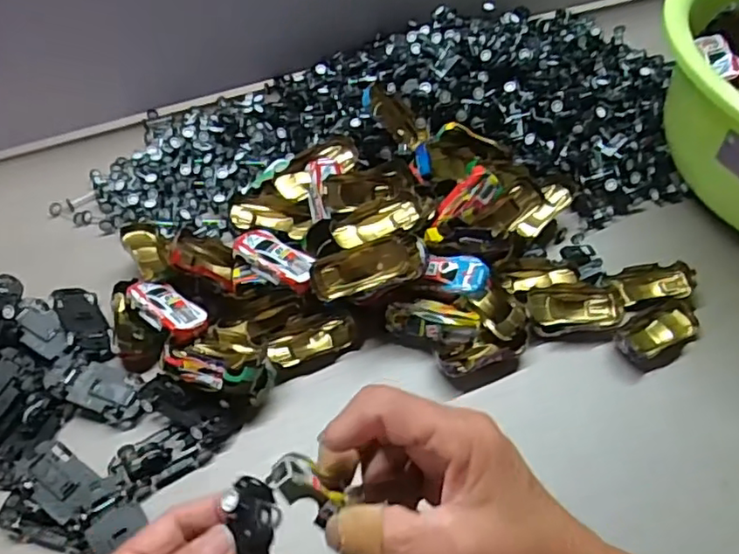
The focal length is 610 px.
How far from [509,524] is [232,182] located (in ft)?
1.205

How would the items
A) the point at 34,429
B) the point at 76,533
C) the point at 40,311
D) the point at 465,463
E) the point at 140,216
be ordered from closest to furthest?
1. the point at 465,463
2. the point at 76,533
3. the point at 34,429
4. the point at 40,311
5. the point at 140,216

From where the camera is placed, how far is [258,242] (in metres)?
0.415

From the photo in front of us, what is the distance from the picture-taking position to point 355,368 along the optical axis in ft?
1.370

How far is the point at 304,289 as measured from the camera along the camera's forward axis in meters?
0.401

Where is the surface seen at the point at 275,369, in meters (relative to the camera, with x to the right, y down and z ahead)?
(-0.062, 0.060, 0.400)

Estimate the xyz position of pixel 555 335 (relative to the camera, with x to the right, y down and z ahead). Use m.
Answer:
(0.129, 0.040, 0.425)

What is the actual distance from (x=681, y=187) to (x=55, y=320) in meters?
0.499

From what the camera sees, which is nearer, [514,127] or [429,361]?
[429,361]

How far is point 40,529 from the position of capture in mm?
341

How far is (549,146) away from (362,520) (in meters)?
0.377

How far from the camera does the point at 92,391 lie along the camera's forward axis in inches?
15.15

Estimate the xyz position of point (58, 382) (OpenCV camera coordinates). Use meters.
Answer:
(-0.198, 0.067, 0.387)

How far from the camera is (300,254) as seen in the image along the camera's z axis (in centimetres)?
40.8

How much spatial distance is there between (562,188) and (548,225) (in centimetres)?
3.4

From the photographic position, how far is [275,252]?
1.329 feet

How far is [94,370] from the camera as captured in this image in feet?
1.303

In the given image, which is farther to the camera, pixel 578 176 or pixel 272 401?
pixel 578 176

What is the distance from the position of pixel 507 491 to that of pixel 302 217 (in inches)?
10.40

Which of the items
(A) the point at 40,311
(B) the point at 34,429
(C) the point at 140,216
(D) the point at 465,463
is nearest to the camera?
(D) the point at 465,463

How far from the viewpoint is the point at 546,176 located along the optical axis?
495 millimetres

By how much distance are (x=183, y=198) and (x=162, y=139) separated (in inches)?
2.85
